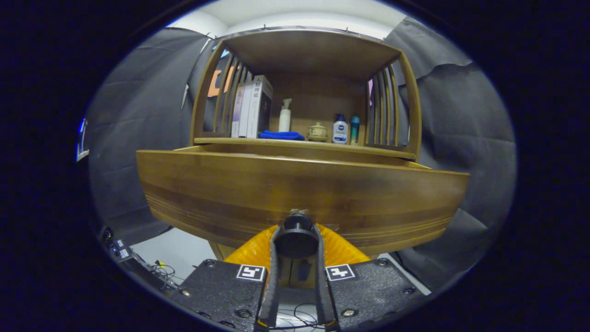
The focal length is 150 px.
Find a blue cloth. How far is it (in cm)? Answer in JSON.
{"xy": [289, 135], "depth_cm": 47.6}
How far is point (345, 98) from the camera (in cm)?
56.4
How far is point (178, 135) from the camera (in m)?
0.82
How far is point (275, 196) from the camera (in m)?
0.13
